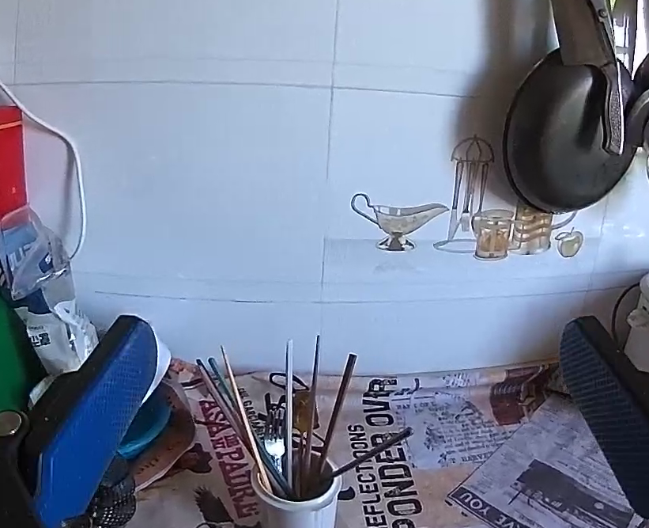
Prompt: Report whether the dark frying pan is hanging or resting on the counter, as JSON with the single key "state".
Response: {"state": "hanging"}

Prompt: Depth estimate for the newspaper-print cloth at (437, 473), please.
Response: 23.1 inches

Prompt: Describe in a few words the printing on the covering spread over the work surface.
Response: newspaper-style text and pictures

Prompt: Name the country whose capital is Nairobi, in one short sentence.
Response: Nairobi is the capital of Kenya.

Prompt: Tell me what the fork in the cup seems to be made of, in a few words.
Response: shiny metal

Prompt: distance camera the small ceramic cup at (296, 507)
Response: 17.1 inches

